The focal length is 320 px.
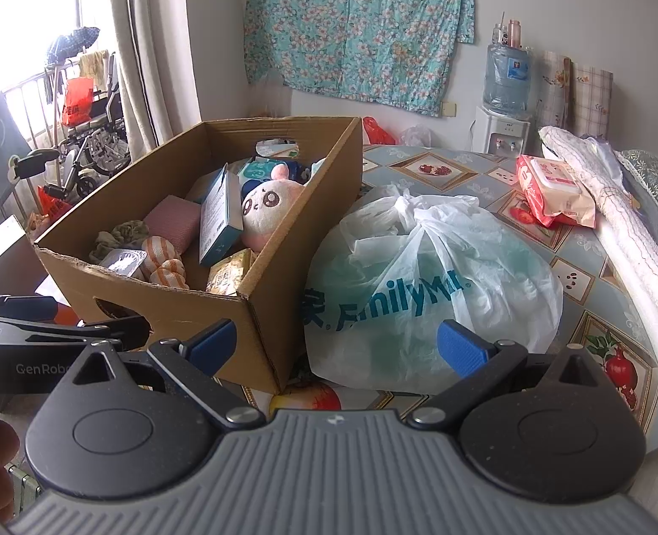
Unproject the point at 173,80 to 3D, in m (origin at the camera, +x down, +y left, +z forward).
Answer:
(-0.962, 0.823, 1.294)

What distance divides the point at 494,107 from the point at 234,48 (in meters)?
1.595

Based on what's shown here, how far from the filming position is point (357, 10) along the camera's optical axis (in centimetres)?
139.9

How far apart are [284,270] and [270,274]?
0.019 metres

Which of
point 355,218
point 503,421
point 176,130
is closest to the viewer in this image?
point 503,421

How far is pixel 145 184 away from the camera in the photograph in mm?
356

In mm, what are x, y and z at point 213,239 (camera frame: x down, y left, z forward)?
(-24, 104, 271)

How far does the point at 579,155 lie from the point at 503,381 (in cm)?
62.6

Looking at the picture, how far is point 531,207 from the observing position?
0.421m

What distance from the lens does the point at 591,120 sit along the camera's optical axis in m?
1.253

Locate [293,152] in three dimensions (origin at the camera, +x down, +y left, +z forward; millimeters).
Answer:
(-176, 56, 462)

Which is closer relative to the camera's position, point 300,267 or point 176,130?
point 300,267

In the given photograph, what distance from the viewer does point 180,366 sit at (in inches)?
2.89

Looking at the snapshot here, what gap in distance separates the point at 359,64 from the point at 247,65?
748mm

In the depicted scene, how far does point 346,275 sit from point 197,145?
39.8 centimetres

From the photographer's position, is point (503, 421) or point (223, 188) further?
point (223, 188)

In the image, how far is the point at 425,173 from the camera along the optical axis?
0.554m

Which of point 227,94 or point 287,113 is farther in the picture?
point 287,113

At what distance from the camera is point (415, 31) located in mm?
1418

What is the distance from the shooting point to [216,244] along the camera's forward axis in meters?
0.269

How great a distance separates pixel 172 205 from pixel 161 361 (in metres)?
0.325

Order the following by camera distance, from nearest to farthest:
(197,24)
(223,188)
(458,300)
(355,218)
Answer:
(458,300) → (355,218) → (223,188) → (197,24)

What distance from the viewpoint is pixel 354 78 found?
168.3 cm
